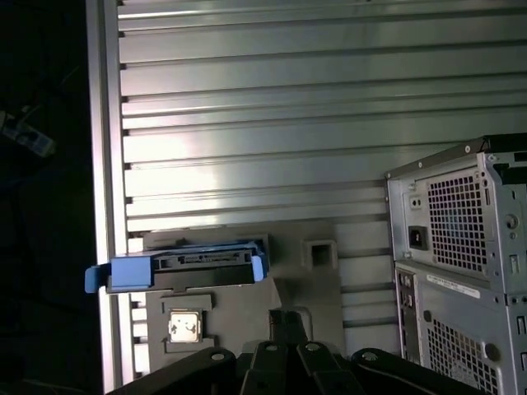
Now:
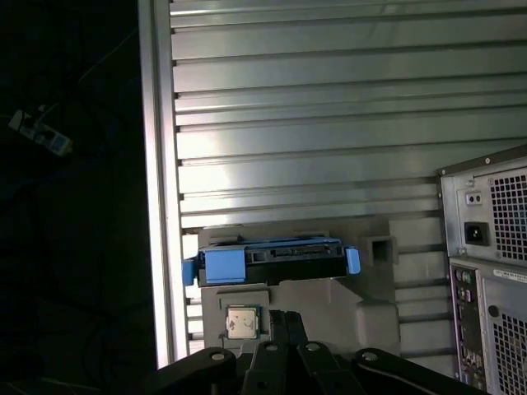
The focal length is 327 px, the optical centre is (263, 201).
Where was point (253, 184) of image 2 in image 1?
[202, 187]
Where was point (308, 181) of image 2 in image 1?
[255, 185]
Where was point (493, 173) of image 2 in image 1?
[430, 177]
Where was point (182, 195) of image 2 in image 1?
[129, 198]
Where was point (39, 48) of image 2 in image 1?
[22, 48]
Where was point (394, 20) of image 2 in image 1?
[343, 22]
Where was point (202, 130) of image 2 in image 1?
[149, 134]
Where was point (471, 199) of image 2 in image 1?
[414, 203]
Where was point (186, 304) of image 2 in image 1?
[132, 307]
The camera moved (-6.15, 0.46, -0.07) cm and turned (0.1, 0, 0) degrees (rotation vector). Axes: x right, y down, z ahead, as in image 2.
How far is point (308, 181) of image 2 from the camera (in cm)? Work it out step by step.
Match in image 1: (255, 185)
Lens distortion: small
With the camera's turn undone = (255, 185) rotated by (-0.1, 0, 0) degrees = (255, 186)
Disparity in x = 255 - 308 = -53 px
Pixels from centre = 255 - 263 = -8 px
Depth = (focal length * move right - pixels from centre * move ahead) / disparity = (327 * (-6.15) - (-8) * (-0.07)) / (-53) = (-2011.05 - 0.56) / (-53) = -2011.61 / (-53) = 38.0 cm
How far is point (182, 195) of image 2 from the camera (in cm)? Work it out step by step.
Match in image 1: (129, 198)
Lens distortion: small
With the camera's turn undone = (129, 198) rotated by (-0.1, 0, 0) degrees = (129, 199)
Disparity in x = 129 - 182 = -53 px
Pixels from centre = 129 - 263 = -134 px
Depth = (focal length * move right - pixels from centre * move ahead) / disparity = (327 * (-6.15) - (-134) * (-0.07)) / (-53) = (-2011.05 - 9.38) / (-53) = -2020.43 / (-53) = 38.1 cm
